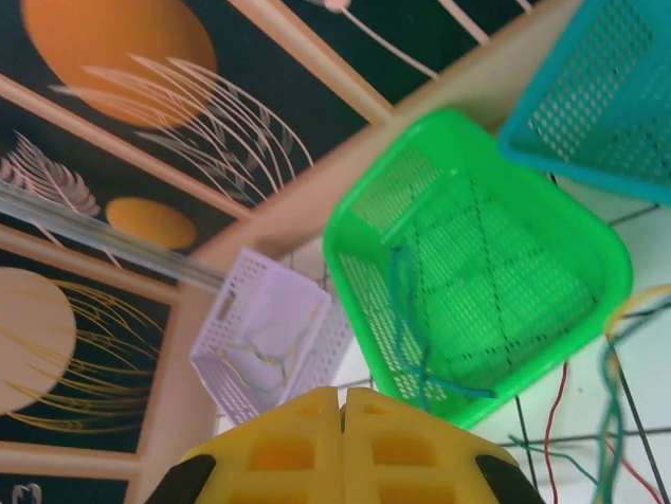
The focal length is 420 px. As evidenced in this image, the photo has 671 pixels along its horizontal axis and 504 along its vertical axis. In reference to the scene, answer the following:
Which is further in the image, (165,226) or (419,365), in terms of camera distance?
(165,226)

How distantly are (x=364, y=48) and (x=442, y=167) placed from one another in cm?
20.0

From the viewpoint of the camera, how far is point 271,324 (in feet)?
2.67

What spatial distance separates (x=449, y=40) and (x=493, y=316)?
1.122ft

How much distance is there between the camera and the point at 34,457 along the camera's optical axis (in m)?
0.67

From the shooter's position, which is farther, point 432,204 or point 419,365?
point 432,204

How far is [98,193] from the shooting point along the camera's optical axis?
0.78 metres

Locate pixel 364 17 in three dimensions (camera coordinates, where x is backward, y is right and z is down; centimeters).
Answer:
(-49.8, 3.5, -27.9)

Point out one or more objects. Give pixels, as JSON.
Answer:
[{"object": "teal mesh basket", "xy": [599, 93]}]

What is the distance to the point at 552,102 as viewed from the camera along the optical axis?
45.2cm

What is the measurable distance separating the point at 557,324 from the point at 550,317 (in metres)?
0.01

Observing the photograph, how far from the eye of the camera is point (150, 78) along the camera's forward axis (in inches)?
22.48

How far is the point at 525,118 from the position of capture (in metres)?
0.45

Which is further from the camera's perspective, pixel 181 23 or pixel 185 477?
pixel 181 23

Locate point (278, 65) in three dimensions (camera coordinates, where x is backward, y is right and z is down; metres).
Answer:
(-0.551, -0.075, -0.246)

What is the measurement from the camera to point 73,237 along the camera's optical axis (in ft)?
2.72

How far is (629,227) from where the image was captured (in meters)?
0.42

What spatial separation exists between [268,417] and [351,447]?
18 millimetres
